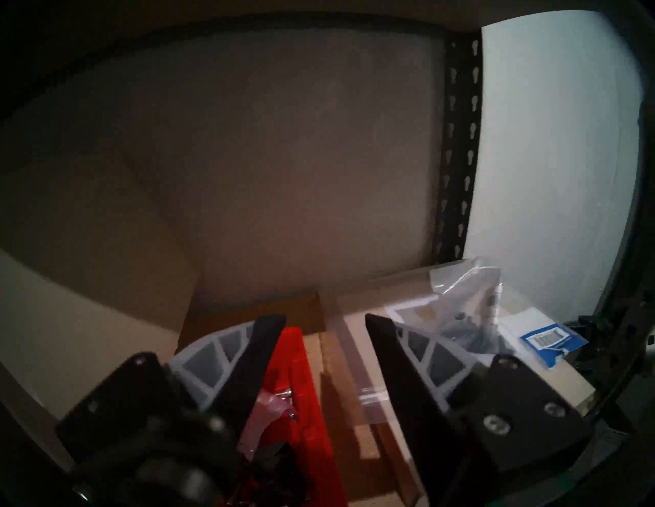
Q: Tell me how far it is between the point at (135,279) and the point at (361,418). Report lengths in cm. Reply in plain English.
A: That's roughly 21.0 cm.
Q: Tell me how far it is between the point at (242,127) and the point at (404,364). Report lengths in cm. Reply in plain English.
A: That's roughly 30.6 cm.
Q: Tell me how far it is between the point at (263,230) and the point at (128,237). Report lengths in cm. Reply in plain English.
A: That's roughly 17.4 cm.
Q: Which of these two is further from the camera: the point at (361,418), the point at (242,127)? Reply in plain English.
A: The more distant is the point at (242,127).
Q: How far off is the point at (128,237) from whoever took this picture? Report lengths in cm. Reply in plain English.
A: Maybe 20.0 cm.
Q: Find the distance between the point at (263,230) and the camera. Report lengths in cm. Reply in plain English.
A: Looks like 34.9 cm.
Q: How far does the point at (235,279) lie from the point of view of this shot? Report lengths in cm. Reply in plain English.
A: 37.1 cm.
